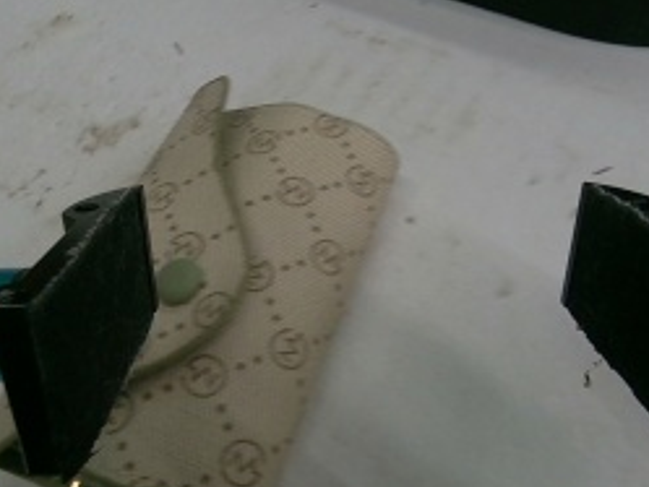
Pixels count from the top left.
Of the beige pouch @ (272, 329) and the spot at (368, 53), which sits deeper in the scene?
the spot at (368, 53)
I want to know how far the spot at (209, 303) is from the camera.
approx. 11.2 centimetres
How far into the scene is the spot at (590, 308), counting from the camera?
approx. 10.2 centimetres
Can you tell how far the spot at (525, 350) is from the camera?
approx. 13.4 centimetres
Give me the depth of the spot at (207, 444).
approx. 10.5 centimetres
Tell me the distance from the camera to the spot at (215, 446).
approx. 10.5 centimetres
